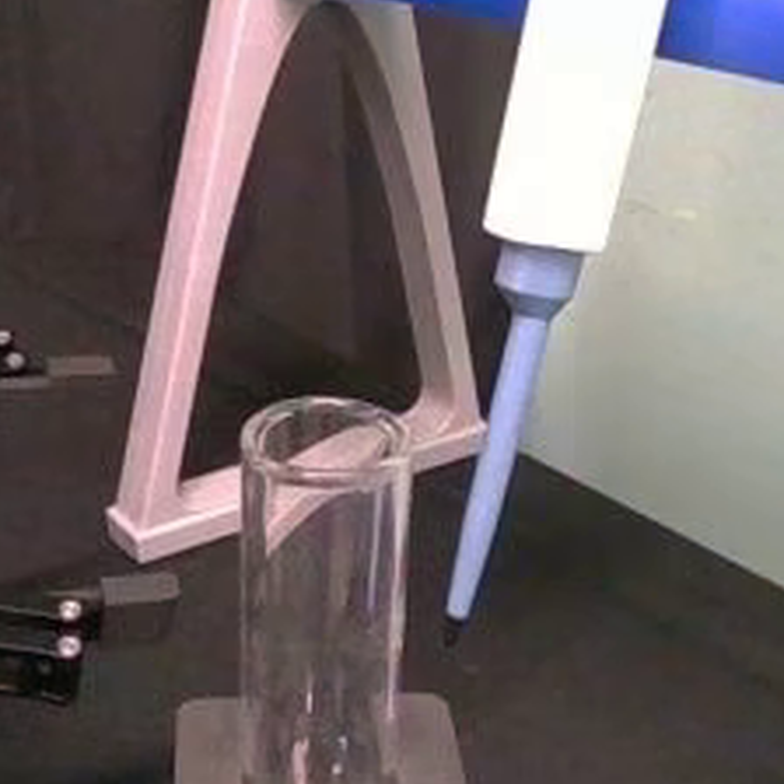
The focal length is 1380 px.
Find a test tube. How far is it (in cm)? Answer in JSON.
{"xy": [316, 558], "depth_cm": 13.0}
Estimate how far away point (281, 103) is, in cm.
86.6
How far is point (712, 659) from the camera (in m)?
0.447
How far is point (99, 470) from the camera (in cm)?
56.3
